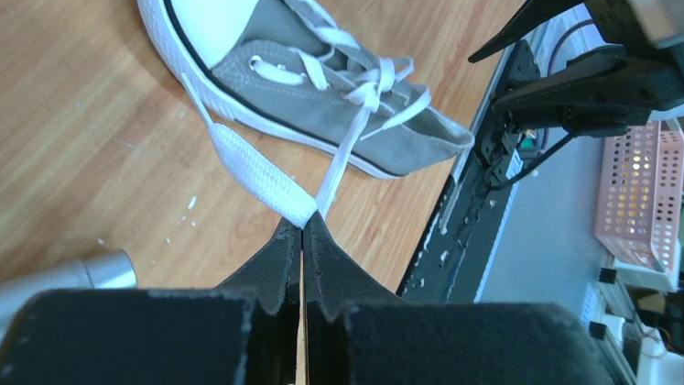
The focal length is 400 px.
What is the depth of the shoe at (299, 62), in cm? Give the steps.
Physical span ≈ 8.5 cm
Endpoints: (257, 130), (329, 15)
Apparent span = √((329 - 257)² + (130 - 15)²) = 136 px
Depth = focal length · physical span / apparent span = 400 · 8.5 / 136 = 25.0 cm
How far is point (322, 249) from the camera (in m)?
0.102
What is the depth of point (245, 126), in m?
0.271
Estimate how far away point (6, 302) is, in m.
0.166
